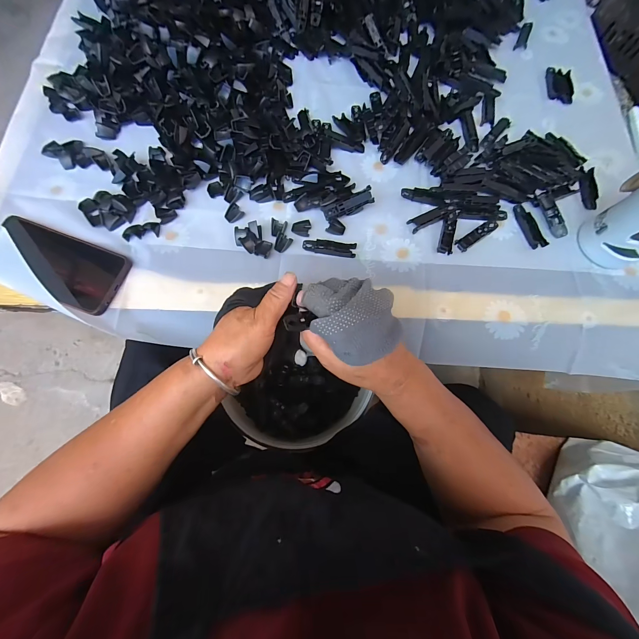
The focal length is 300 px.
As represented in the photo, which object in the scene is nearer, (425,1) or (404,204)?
(404,204)

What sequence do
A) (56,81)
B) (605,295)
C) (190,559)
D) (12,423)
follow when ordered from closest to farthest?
(190,559)
(605,295)
(56,81)
(12,423)

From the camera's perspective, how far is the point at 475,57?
0.462 meters

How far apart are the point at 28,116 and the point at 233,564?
1.966 feet

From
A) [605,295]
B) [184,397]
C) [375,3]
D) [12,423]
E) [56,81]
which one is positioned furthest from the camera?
[12,423]

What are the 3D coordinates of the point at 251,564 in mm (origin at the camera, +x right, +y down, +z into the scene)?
(-43, 153, 186)

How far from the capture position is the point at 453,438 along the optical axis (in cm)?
28.2

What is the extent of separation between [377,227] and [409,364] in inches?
7.62

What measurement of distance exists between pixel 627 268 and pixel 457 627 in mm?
441

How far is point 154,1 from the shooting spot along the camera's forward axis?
384 millimetres

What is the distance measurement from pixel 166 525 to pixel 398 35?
2.250 feet

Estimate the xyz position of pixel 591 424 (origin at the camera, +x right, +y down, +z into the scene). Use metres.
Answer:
(0.480, 0.185, 0.526)

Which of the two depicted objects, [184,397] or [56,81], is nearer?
[184,397]

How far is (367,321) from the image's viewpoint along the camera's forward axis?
245 mm

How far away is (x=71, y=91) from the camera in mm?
418

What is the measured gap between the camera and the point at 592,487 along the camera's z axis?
1.207 ft

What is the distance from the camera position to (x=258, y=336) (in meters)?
0.257

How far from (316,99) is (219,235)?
25.7cm

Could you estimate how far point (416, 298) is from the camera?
1.178ft

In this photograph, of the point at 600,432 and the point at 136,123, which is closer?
the point at 136,123

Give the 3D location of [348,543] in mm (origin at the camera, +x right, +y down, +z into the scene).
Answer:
(20, 154, 205)

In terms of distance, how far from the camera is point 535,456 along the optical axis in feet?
1.487

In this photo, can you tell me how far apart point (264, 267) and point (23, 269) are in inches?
10.08
